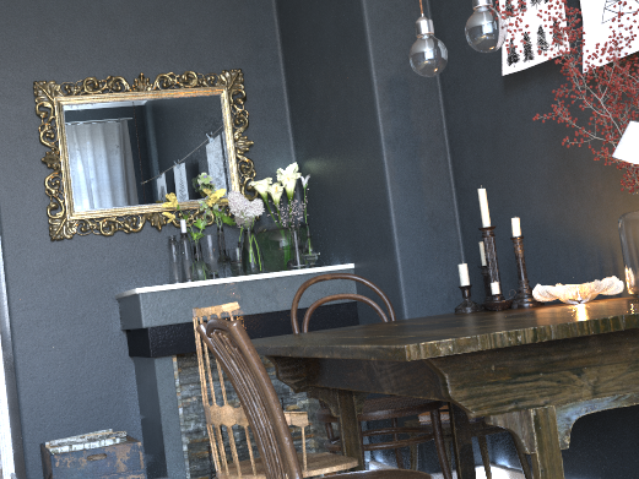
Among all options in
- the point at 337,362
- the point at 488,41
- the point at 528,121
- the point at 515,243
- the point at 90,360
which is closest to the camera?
the point at 488,41

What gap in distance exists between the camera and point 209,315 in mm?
3014

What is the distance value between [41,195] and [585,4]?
277 cm

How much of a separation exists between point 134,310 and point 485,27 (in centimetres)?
241

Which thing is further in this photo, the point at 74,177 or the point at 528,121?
the point at 74,177

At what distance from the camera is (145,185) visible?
5242 mm

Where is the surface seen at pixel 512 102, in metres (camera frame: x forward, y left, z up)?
(4.07, -0.71, 0.51)

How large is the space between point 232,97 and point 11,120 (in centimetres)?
109

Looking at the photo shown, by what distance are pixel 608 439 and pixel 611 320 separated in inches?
63.4

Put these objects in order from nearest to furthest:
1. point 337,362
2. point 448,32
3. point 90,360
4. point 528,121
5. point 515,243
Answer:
point 337,362 < point 515,243 < point 528,121 < point 448,32 < point 90,360

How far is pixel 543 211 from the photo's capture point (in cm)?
395

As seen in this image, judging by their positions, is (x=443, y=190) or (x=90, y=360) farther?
(x=90, y=360)

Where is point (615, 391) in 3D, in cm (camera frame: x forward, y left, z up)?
(243, -64, -33)

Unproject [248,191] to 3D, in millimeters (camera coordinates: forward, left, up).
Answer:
(5432, 357, 240)

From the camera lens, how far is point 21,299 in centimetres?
502

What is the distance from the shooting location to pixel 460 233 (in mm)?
4565

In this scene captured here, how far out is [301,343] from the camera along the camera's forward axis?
9.10ft

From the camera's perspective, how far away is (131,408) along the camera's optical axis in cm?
514

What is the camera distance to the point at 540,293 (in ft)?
10.5

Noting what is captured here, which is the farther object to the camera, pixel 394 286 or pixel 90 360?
pixel 90 360

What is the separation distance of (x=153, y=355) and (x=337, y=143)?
127 cm

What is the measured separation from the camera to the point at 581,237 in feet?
12.3

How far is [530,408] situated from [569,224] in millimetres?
1555
